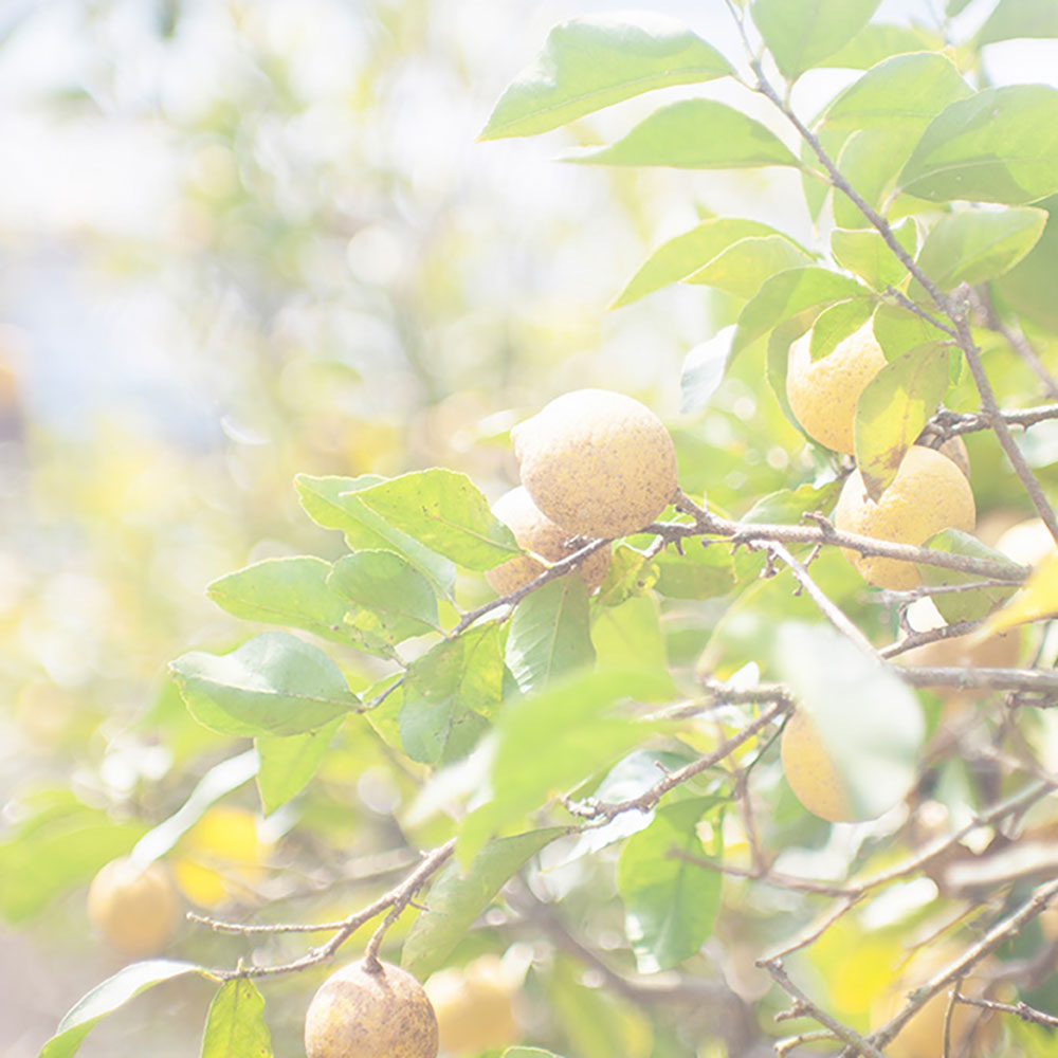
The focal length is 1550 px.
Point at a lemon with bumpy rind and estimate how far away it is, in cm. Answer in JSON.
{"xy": [596, 463], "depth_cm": 63.5}
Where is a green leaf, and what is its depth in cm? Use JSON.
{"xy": [601, 70], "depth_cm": 64.2}
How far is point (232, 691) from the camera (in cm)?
66.3
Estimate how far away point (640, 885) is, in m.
0.776
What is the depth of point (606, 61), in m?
0.640
